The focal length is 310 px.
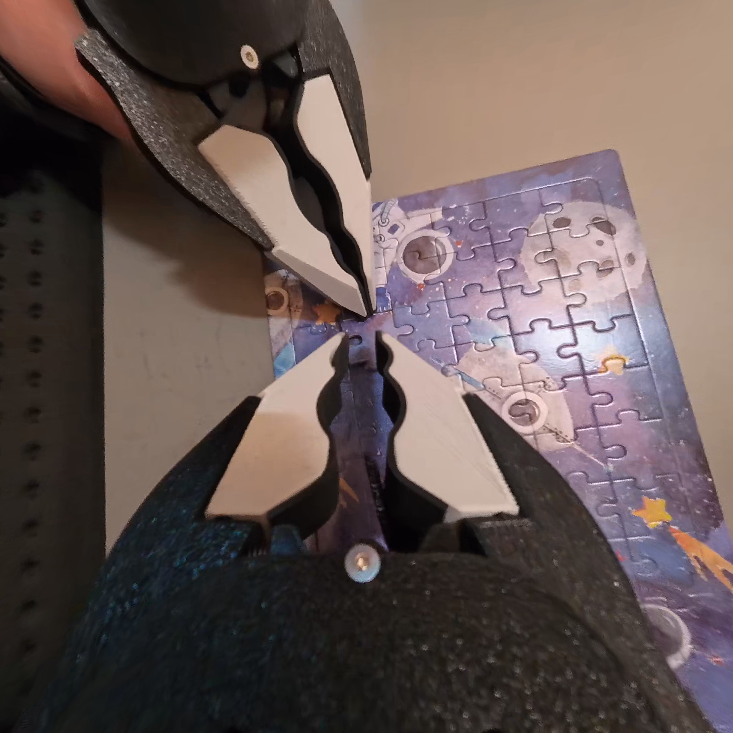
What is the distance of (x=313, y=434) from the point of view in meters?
0.082

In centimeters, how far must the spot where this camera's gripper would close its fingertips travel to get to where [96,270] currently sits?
19.5

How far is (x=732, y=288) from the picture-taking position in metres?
0.160

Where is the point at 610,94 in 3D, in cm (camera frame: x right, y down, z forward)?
(14.3, -16.0, 18.1)

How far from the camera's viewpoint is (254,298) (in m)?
0.196

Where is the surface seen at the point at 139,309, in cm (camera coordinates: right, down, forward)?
(-15.2, -3.8, 20.5)

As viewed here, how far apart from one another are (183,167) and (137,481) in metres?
0.182

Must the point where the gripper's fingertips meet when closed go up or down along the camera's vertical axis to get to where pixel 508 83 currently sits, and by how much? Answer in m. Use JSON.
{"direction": "up", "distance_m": 0.160}

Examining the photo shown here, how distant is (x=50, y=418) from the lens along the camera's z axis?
0.183 metres

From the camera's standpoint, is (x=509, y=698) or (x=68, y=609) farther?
(x=68, y=609)

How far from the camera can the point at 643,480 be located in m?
0.155

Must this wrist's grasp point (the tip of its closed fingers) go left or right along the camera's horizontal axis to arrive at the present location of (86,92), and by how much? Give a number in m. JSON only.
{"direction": "left", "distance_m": 0.108}

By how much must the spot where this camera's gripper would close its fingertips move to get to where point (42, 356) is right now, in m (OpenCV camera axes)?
(-0.196, 0.009, 0.035)

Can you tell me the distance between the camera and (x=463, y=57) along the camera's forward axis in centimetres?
19.6

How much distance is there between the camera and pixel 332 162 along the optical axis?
13.4 cm

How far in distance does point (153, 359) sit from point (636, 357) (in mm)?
283

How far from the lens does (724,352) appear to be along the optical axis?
0.157m

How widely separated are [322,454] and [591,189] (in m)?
0.211

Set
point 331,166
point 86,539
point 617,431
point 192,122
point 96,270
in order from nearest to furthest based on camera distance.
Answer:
point 192,122 → point 331,166 → point 617,431 → point 86,539 → point 96,270

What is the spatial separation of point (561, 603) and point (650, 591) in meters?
0.164

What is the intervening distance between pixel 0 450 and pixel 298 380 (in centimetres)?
21.0

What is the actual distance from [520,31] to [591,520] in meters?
0.279

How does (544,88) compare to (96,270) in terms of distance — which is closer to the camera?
(544,88)

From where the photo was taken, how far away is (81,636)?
0.047m

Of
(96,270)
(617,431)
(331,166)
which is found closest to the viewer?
(331,166)

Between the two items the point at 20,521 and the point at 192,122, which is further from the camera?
the point at 20,521

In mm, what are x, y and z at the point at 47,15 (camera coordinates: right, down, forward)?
(-109, -120, 105)
